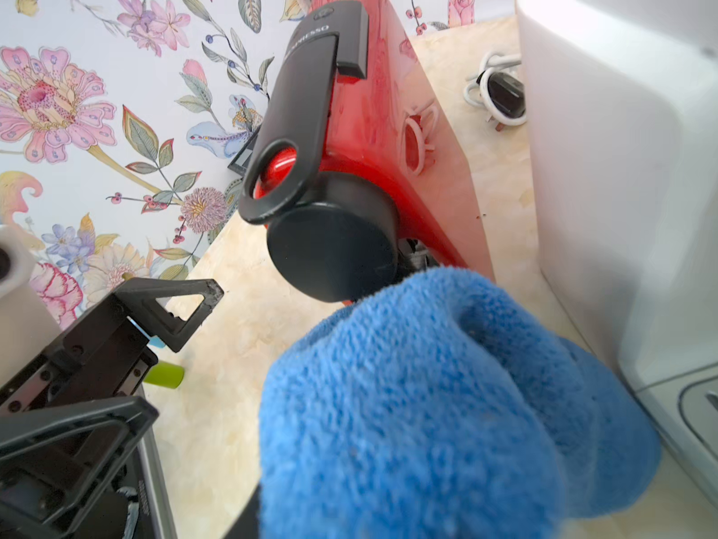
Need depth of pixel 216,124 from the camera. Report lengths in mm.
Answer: 554 mm
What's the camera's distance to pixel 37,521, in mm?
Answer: 130 mm
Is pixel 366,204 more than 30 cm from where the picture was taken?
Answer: nope
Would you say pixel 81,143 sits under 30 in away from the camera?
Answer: yep
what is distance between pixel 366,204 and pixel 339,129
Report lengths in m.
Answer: 0.033 m
